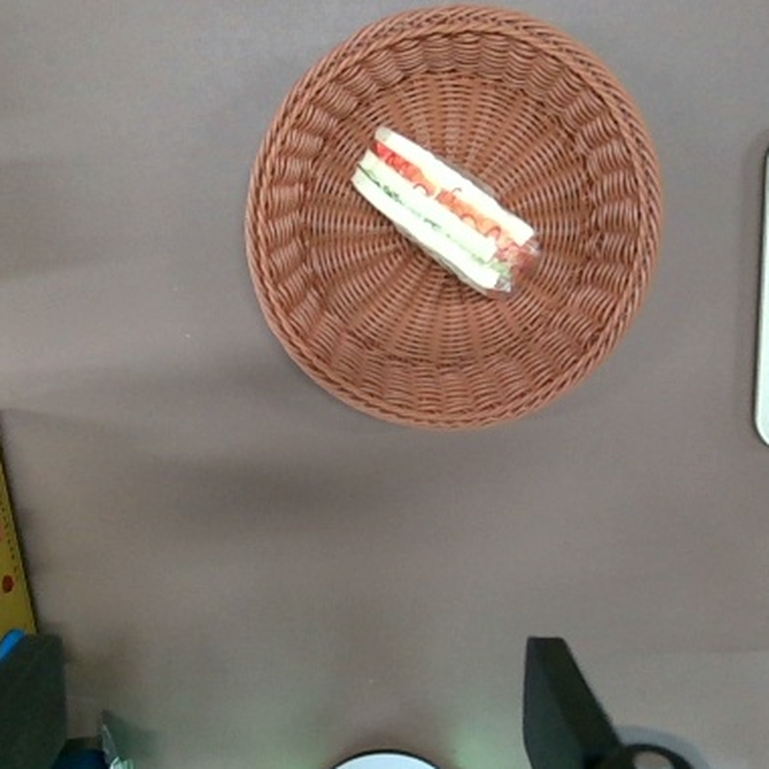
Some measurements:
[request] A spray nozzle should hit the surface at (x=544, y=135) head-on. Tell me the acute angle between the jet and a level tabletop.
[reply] 87°.
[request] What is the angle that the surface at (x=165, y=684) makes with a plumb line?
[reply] 90°.
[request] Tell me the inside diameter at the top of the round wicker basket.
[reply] 27 centimeters.
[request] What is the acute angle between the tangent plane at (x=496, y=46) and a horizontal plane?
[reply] 64°.
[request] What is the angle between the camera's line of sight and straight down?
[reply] 15°.
